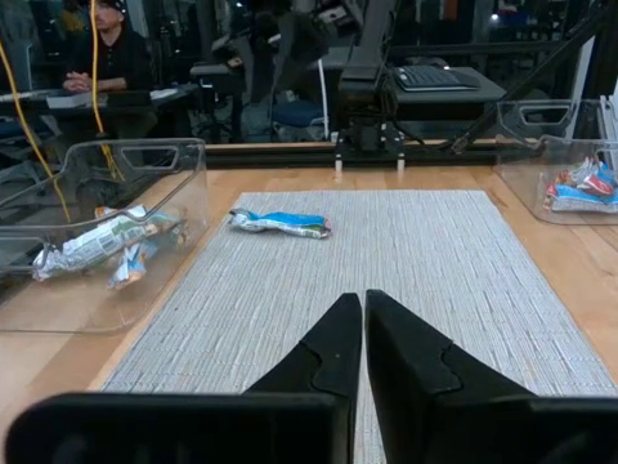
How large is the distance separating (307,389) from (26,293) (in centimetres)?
38.1

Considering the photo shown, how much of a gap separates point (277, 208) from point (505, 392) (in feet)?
1.754

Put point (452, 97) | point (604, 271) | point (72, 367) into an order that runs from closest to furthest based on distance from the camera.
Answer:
point (72, 367)
point (604, 271)
point (452, 97)

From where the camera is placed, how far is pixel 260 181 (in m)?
0.695

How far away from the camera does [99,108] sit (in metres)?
1.709

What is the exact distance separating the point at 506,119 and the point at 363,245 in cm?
32.1

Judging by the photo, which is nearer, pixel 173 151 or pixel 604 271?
pixel 604 271

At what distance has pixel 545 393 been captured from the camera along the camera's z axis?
0.267 metres

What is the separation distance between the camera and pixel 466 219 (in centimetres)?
51.5

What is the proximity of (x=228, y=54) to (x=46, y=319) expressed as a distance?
0.344 m

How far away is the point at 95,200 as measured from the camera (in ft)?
1.724

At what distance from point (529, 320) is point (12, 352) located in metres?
0.423

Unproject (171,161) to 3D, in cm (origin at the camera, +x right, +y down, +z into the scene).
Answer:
(-17.0, -8.8, 52.7)

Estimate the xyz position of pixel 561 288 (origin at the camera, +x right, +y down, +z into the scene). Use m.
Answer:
(0.236, 0.052, 0.377)

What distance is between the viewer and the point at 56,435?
3.6 cm

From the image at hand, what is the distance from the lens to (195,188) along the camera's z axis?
46.9cm

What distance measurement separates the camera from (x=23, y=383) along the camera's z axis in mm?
309

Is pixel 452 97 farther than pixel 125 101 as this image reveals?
No

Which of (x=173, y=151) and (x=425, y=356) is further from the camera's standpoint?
(x=173, y=151)

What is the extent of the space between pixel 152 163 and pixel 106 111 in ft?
4.653

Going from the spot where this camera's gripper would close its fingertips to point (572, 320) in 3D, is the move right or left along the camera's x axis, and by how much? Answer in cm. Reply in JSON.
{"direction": "right", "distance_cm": 20.4}

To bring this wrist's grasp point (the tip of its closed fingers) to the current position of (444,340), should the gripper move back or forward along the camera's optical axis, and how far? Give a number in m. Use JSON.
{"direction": "back", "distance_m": 0.034}

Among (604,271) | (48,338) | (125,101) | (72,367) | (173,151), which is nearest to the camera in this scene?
(72,367)

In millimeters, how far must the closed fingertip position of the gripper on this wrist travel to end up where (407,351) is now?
38

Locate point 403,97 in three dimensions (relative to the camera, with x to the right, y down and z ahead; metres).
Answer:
(0.233, -0.331, 1.018)

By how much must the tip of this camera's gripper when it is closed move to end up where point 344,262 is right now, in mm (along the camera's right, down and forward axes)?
(23, 12, 329)

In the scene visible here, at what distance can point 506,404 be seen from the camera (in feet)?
0.127
